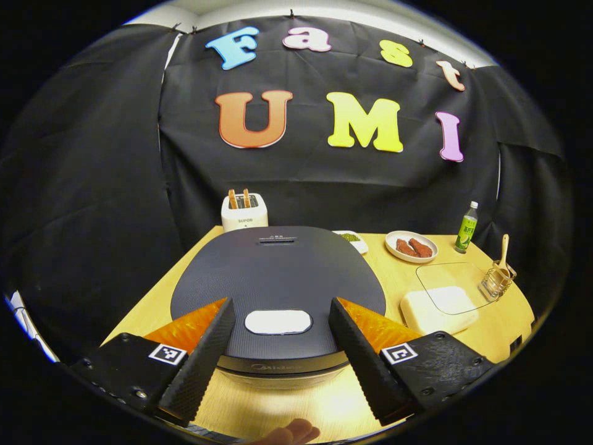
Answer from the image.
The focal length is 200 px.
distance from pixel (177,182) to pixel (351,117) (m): 0.812
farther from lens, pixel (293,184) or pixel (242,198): pixel (293,184)
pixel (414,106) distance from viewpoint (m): 0.600
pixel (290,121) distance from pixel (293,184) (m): 0.291
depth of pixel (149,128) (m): 0.570
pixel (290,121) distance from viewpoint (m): 0.680
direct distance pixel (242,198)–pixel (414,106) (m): 0.846
